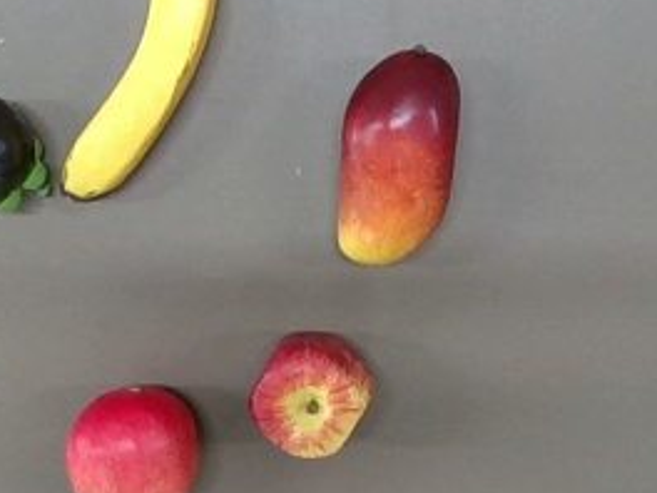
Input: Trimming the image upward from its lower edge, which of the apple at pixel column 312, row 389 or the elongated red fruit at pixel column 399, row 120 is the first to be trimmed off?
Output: The apple
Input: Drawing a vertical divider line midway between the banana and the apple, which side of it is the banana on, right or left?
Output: Left
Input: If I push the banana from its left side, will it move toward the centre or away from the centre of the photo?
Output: Toward the centre
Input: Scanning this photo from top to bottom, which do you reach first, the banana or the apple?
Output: The banana
